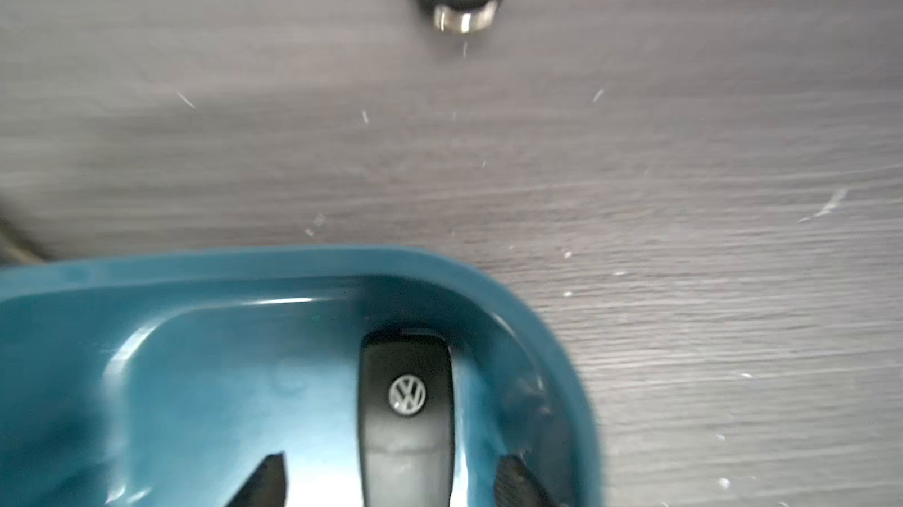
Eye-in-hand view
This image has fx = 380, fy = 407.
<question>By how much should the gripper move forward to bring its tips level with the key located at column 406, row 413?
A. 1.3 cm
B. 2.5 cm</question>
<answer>B. 2.5 cm</answer>
